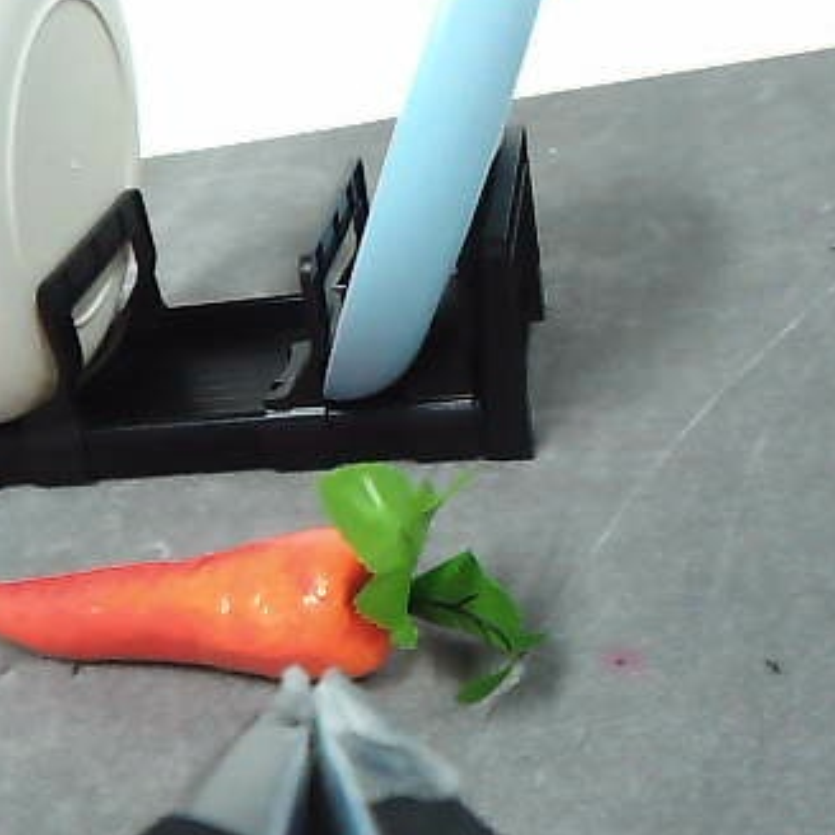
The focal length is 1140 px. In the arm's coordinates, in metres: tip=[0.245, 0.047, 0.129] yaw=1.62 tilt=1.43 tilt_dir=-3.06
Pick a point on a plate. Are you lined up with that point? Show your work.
Plate: at (444, 141)
Spot straight below the gripper: below the picture
Offset right in the picture ~ 0.036 m
Offset up in the picture ~ 0.209 m
Picture right, in the arm's axes = (cos(yaw), sin(yaw)) = (cos(1.62), sin(1.62)) = (-0.049, 0.999)
Picture up, in the arm's axes = (-sin(yaw), cos(yaw)) = (-0.999, -0.049)
Move = offset right * picture right + offset up * picture up = 0.036 * (-0.049, 0.999) + 0.209 * (-0.999, -0.049) = (-0.211, 0.026) m
New position = tip + move = (0.245, 0.047) + (-0.211, 0.026) = (0.034, 0.073) m
Distance to move = sqrt((-0.211)**2 + 0.026**2) = 0.213 m
Lined up (within 0.02 m)? 0.213 >= 0.02, so no
